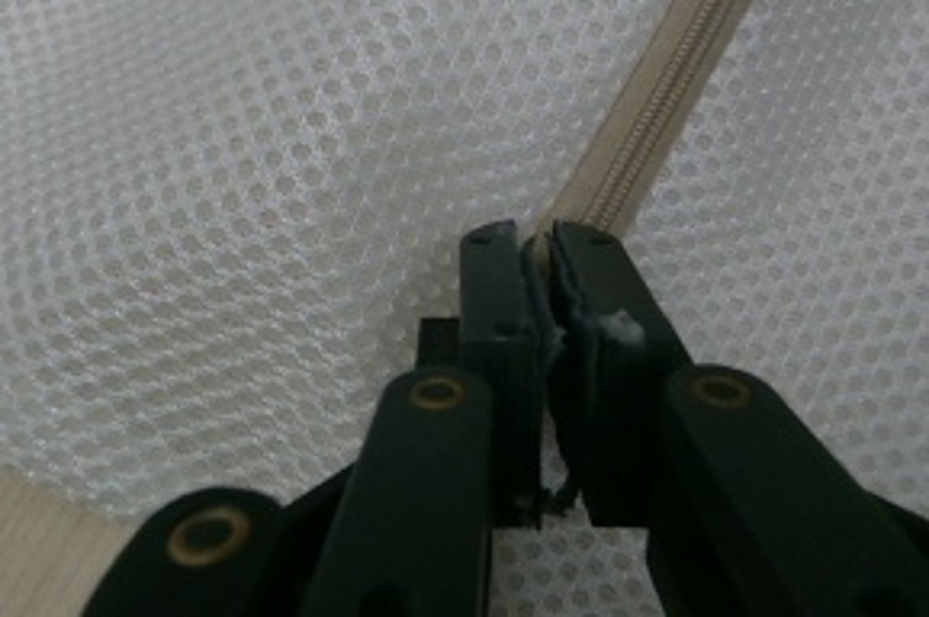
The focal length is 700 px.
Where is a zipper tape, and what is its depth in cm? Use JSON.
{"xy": [699, 56], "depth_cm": 11.3}
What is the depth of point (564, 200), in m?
0.11
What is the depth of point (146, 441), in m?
0.10
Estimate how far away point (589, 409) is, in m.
0.08
